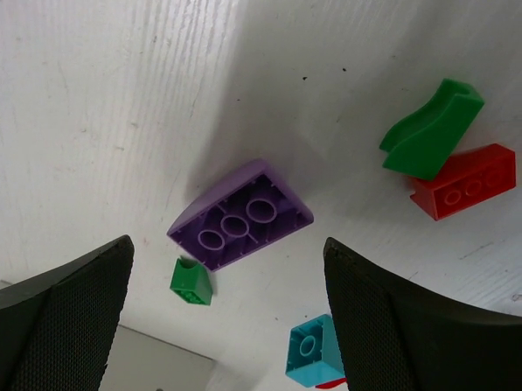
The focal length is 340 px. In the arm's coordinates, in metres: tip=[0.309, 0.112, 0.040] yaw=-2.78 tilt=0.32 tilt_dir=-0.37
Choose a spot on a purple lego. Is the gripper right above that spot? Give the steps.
Purple lego: pixel (251, 209)
Where the gripper would land: (233, 232)
Error right in the picture ≈ 0.008 m
Error up in the picture ≈ 0.014 m
Picture right, in the arm's axes = (cos(yaw), sin(yaw)) = (cos(-2.78), sin(-2.78)) = (-0.935, -0.354)
Picture up, in the arm's axes = (-sin(yaw), cos(yaw)) = (0.354, -0.935)
Move = error right × picture right + error up × picture up = 0.008 × (-0.935, -0.354) + 0.014 × (0.354, -0.935) = (-0.003, -0.016) m
Target = tip + move = (0.309, 0.112) + (-0.003, -0.016) = (0.306, 0.096) m
Distance to move = √((-0.003)² + (-0.016)²) = 0.016 m
Lined up (within 0.02 m)? 0.016 < 0.02, so yes
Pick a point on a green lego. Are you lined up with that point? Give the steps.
Green lego: pixel (420, 143)
Where the gripper would land: (233, 232)
Error right in the picture ≈ 0.066 m
Error up in the picture ≈ 0.051 m
Picture right, in the arm's axes = (cos(yaw), sin(yaw)) = (cos(-2.78), sin(-2.78)) = (-0.935, -0.354)
Picture up, in the arm's axes = (-sin(yaw), cos(yaw)) = (0.354, -0.935)
Move = error right × picture right + error up × picture up = 0.066 × (-0.935, -0.354) + 0.051 × (0.354, -0.935) = (-0.044, -0.071) m
Target = tip + move = (0.309, 0.112) + (-0.044, -0.071) = (0.265, 0.041) m
Distance to move = √((-0.044)² + (-0.071)²) = 0.084 m
Lined up (within 0.02 m)? 0.084 ≥ 0.02, so no
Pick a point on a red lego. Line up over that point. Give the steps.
Red lego: pixel (472, 177)
Where the gripper would land: (233, 232)
Error right in the picture ≈ 0.089 m
Error up in the picture ≈ 0.038 m
Picture right, in the arm's axes = (cos(yaw), sin(yaw)) = (cos(-2.78), sin(-2.78)) = (-0.935, -0.354)
Picture up, in the arm's axes = (-sin(yaw), cos(yaw)) = (0.354, -0.935)
Move = error right × picture right + error up × picture up = 0.089 × (-0.935, -0.354) + 0.038 × (0.354, -0.935) = (-0.070, -0.067) m
Target = tip + move = (0.309, 0.112) + (-0.070, -0.067) = (0.239, 0.045) m
Distance to move = √((-0.070)² + (-0.067)²) = 0.097 m
Already lined up (within 0.02 m)? 0.097 ≥ 0.02, so no
